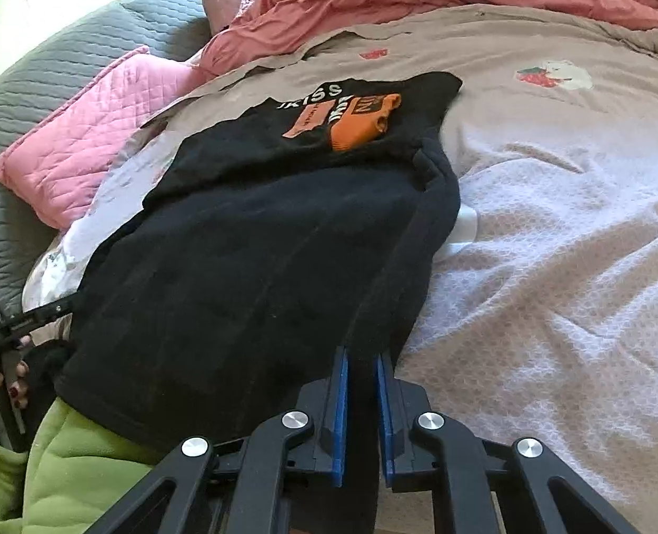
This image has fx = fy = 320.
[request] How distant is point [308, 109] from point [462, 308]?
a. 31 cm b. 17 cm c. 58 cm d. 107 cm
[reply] a
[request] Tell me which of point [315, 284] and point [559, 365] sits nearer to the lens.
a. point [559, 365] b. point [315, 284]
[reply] a
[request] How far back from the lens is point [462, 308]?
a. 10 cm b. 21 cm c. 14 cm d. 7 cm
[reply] c
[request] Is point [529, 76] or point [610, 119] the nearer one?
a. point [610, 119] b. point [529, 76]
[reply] a
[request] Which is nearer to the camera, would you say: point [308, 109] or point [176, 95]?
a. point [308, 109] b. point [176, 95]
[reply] a
